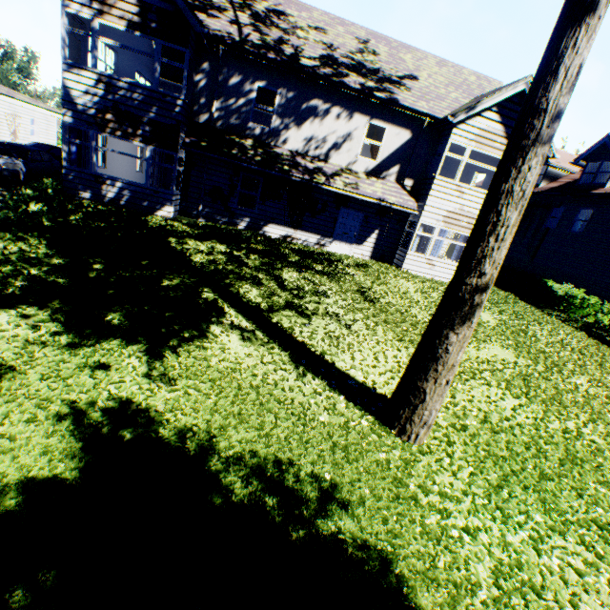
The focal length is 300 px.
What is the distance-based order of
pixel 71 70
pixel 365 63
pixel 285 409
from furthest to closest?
pixel 365 63, pixel 71 70, pixel 285 409

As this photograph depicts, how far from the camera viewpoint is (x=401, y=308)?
34.9ft

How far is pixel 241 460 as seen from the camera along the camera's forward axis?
413 centimetres

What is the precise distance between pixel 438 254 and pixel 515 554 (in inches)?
715

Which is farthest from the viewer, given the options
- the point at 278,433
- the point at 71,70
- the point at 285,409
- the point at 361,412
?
the point at 71,70

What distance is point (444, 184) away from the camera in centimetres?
1387

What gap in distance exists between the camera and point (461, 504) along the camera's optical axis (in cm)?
433

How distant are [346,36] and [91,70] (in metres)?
11.8

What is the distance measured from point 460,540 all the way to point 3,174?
19417mm

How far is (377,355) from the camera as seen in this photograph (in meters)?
7.42

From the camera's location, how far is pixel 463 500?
4500mm

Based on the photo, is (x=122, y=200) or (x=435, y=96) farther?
(x=435, y=96)

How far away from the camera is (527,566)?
387cm

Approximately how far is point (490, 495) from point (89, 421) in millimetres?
5907

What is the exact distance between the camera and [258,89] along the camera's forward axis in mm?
20234

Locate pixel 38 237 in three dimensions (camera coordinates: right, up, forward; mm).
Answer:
(-6800, 1715, 7785)

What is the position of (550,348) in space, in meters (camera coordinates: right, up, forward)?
(8.93, -1.58, 11.10)

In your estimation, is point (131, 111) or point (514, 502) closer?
point (514, 502)

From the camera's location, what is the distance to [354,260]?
14320 millimetres

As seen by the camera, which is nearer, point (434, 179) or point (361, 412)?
point (361, 412)

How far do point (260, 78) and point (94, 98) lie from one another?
6.32 metres

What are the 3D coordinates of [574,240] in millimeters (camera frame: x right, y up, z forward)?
(17753, 4242, 20109)

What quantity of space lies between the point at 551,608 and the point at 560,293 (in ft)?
56.1
